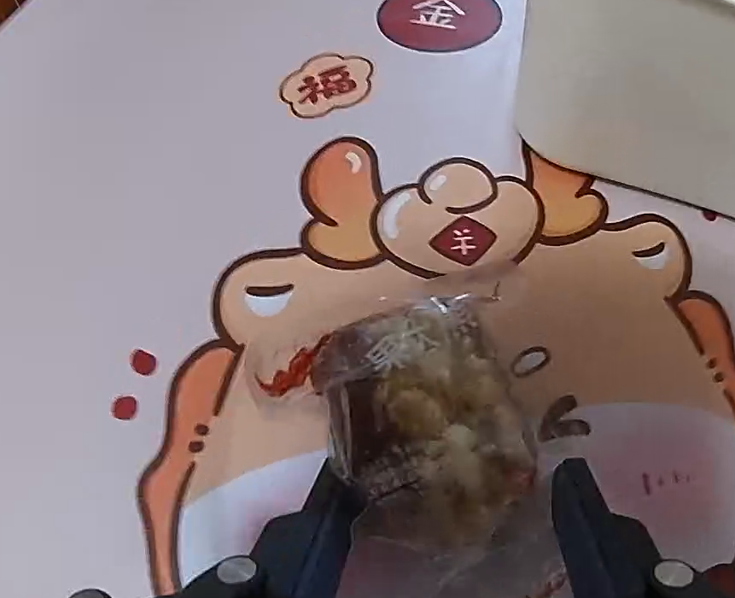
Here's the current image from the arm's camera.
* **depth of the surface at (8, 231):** 176 mm
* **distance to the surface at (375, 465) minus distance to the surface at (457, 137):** -70 mm
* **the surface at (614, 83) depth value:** 122 mm
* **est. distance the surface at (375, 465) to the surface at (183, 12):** 245 mm
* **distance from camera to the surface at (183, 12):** 233 mm
